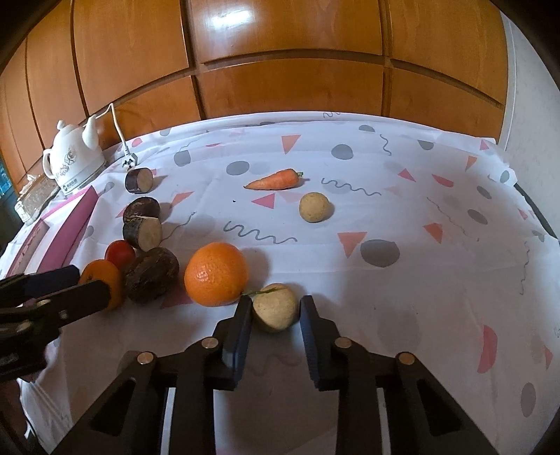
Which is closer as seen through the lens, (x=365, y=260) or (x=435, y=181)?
(x=365, y=260)

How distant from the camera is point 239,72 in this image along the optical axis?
324 mm

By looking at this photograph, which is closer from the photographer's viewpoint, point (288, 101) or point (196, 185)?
point (196, 185)

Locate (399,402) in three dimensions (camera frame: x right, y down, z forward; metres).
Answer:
(0.042, 0.053, 0.048)

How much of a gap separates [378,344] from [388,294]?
0.036 m

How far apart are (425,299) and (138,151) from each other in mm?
569

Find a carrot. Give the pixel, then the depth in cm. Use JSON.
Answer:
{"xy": [275, 180], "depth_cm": 22.0}

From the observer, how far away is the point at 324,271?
0.144 m

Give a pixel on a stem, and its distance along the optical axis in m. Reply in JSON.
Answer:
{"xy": [267, 291], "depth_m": 0.117}

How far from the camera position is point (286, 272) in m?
0.147

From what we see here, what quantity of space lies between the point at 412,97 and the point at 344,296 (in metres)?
0.448

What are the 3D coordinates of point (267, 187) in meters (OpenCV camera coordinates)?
(-0.008, -0.060, 0.225)

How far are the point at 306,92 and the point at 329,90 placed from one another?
1.85 inches

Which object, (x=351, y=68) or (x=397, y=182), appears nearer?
(x=397, y=182)

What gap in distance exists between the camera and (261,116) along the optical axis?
0.364m

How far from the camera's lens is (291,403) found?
0.285ft

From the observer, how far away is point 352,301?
0.412ft

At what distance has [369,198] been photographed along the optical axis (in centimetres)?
20.2

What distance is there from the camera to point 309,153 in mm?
269
